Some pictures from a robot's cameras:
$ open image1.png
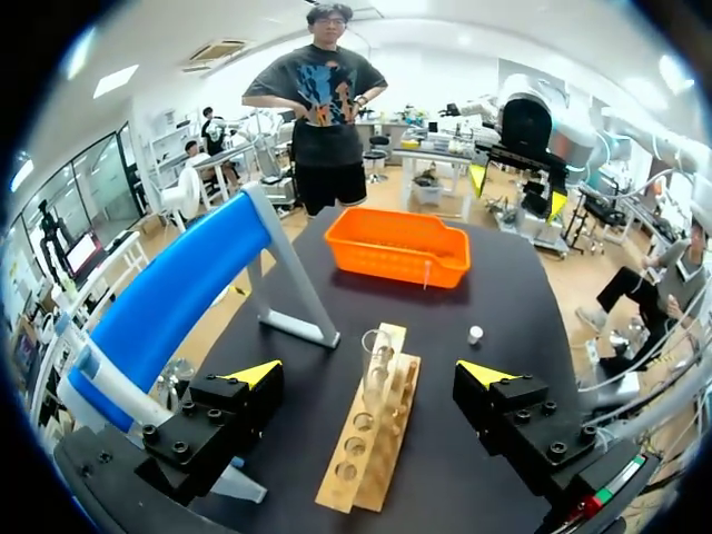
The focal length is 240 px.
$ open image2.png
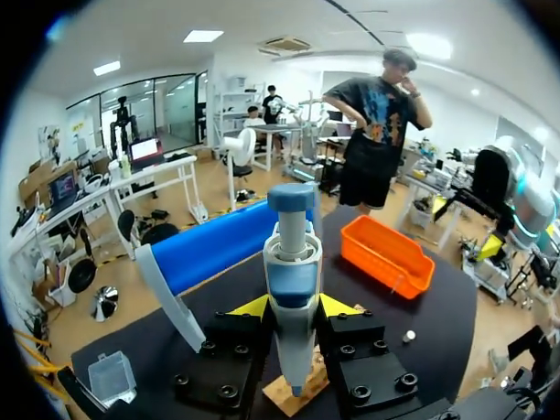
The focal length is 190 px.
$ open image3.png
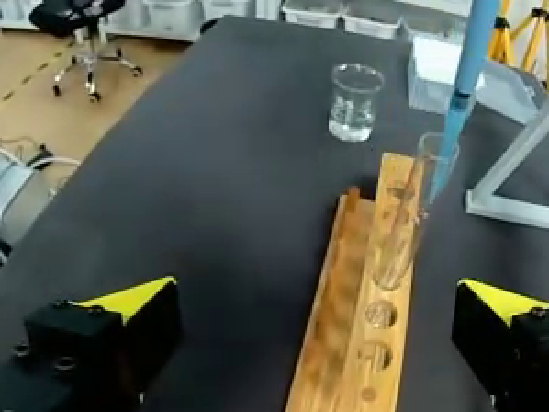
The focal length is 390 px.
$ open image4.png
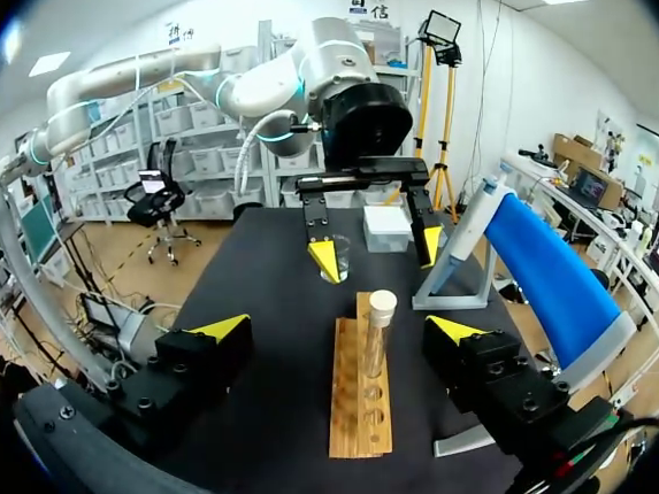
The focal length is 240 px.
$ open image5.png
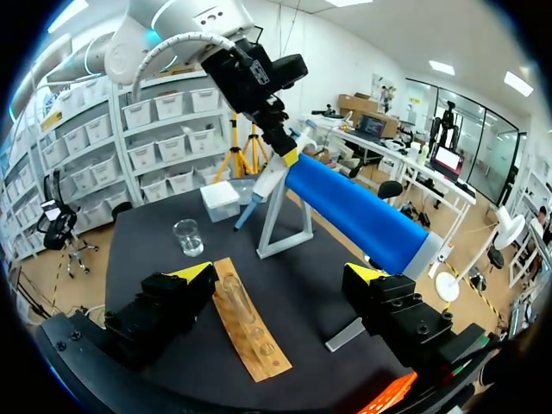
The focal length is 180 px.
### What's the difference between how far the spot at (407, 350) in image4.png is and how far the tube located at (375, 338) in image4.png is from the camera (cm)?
16.3 cm

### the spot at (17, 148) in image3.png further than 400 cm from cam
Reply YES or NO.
NO

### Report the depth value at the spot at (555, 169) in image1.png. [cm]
21.0 cm

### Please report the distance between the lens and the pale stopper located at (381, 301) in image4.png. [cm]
18.1 cm

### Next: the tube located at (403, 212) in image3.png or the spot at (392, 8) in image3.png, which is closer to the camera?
the tube located at (403, 212) in image3.png

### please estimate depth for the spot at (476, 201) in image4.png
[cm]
26.5 cm

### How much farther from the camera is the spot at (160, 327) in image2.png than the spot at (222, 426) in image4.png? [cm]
7.2 cm

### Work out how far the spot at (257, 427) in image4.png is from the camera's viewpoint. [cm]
26.0 cm

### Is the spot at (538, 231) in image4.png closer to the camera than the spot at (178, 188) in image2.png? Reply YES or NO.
YES

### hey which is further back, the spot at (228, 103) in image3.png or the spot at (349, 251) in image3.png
the spot at (228, 103) in image3.png

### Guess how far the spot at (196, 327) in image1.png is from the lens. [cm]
132.7 cm

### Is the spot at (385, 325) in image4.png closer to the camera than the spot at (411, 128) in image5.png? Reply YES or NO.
YES

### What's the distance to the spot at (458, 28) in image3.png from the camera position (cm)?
181.2 cm

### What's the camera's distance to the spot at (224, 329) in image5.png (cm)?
28.5 cm

